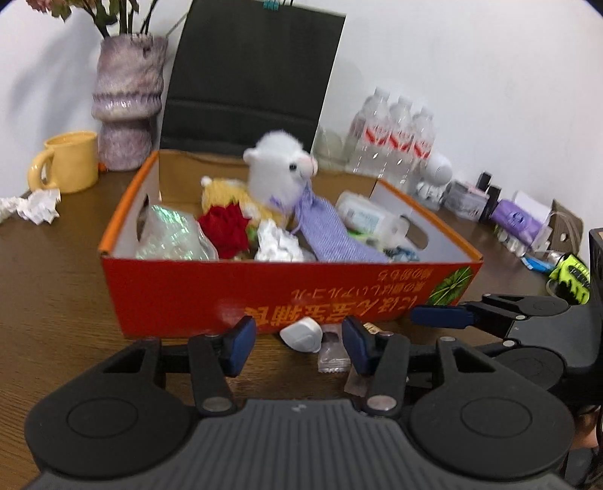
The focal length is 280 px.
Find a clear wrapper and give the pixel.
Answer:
(334, 356)

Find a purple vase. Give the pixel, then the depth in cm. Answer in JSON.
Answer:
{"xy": [126, 106], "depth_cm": 33.9}

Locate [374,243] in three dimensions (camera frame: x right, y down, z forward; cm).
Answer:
(8.4, -1.1, 30.9)

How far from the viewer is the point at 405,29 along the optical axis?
0.44 meters

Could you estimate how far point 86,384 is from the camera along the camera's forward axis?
54mm

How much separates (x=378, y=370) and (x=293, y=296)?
0.368ft

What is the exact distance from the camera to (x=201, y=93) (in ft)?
1.22

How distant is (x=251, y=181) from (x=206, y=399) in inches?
8.91

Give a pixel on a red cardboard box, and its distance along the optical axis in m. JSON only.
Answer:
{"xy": [286, 290], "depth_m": 0.178}

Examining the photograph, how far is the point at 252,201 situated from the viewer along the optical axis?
26.8cm

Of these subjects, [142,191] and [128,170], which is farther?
[128,170]

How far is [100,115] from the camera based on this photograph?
1.086 ft

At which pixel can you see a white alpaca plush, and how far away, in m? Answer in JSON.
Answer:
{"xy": [281, 172], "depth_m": 0.246}

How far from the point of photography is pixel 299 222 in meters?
0.26

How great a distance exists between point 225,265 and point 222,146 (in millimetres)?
341

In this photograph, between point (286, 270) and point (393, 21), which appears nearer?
point (286, 270)

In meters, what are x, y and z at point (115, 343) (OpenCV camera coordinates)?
(-0.130, 0.063, 0.160)

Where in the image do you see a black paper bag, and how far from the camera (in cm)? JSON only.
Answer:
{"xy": [249, 75], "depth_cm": 37.4}

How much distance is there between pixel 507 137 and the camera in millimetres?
635

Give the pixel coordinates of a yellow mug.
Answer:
(64,162)

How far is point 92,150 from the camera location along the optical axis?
31.9 cm

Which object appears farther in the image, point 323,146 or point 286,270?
point 323,146

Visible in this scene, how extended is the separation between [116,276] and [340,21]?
0.47 m
